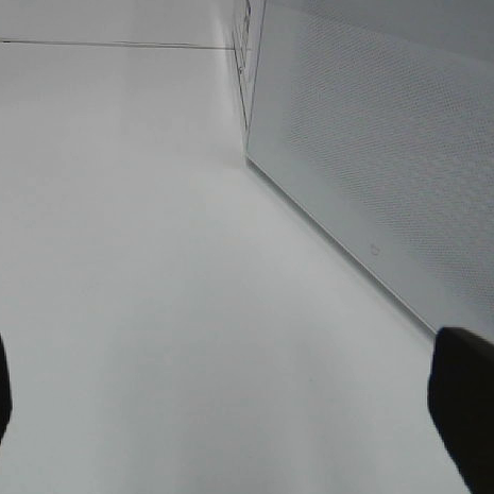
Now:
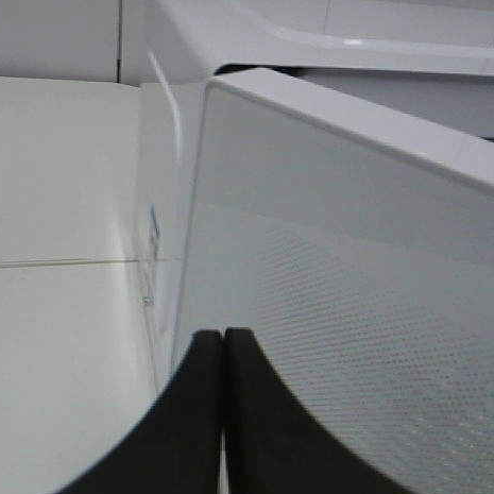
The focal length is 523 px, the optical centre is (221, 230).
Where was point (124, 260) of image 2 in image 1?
[225, 47]
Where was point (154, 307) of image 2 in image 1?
[245, 68]
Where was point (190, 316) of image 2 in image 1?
[267, 44]
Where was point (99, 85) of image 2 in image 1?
out of view
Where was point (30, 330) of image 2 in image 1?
[163, 85]
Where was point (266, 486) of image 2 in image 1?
on the gripper
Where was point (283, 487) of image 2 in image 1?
on the gripper
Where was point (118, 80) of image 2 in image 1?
out of view
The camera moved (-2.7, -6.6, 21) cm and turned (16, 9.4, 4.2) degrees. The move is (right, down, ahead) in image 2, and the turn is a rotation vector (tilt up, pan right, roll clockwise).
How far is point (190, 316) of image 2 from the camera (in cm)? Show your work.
In image 1: (267, 44)
Lens distortion: small
With the camera's turn undone = (267, 44) rotated by (-16, -9.4, -4.2) degrees = (173, 198)
Shift in y = 198 − 316 = -118 px
Pixels from centre = 198 − 230 = -32 px
Depth = (focal length × move down − pixels from centre × move ahead) / shift = (523 × (-6.6) − (-32) × 21) / (-118) = (-3451.8 − (-672)) / (-118) = -2779.8 / (-118) = 23.6 cm
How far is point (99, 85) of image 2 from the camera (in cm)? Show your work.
In image 1: out of view, so can't triangulate
Depth by eye ≈ 94.7 cm
